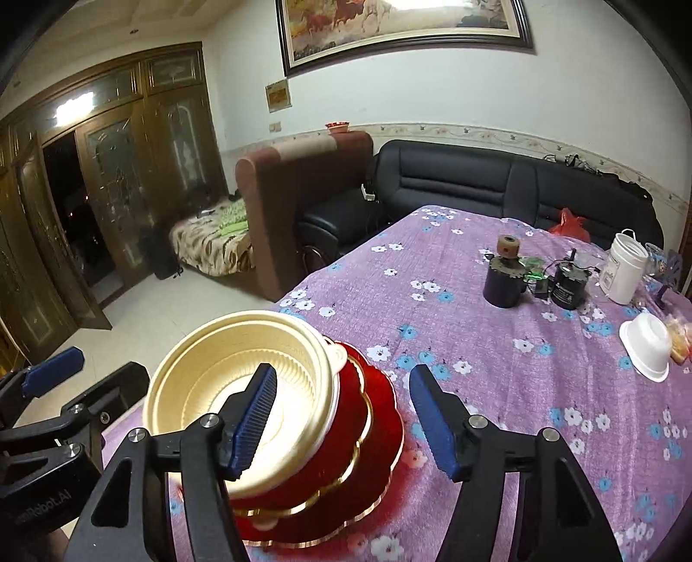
[request] How much distance separates the camera from the dark jar at (x=504, y=281), in m? Round it.
[reply] 0.31 m
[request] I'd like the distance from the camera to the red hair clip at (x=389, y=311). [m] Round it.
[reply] not in frame
[request] What's the range from the camera to the spot at (x=255, y=349), in m? Round it.
[reply] 0.21 m
[request] The spot at (x=288, y=466) is how far from the camera, in m? Round it.
[reply] 0.11 m
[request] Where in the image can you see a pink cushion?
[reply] no pink cushion in this image
